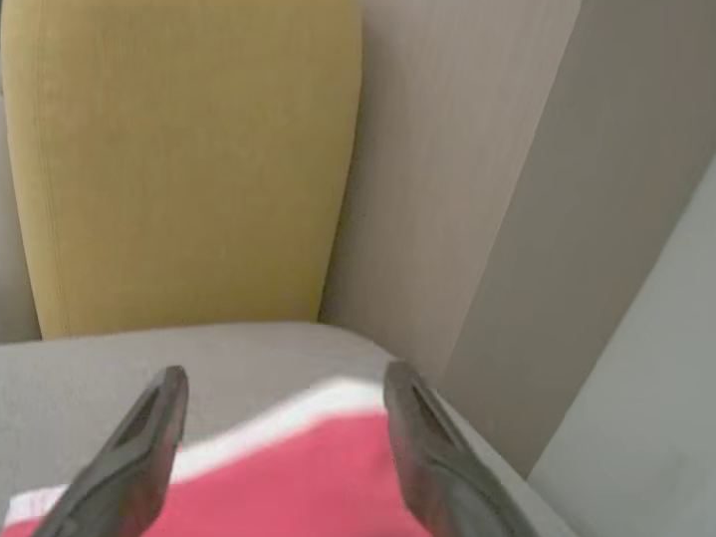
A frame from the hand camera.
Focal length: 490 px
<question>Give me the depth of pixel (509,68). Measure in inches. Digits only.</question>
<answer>15.1</answer>
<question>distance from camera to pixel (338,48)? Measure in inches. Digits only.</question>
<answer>17.7</answer>
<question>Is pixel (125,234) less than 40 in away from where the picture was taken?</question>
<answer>Yes.</answer>
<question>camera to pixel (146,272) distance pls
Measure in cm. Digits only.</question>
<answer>43.6</answer>
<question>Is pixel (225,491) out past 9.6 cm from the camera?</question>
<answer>Yes.</answer>
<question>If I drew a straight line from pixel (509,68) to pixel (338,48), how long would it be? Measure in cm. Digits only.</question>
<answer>14.7</answer>
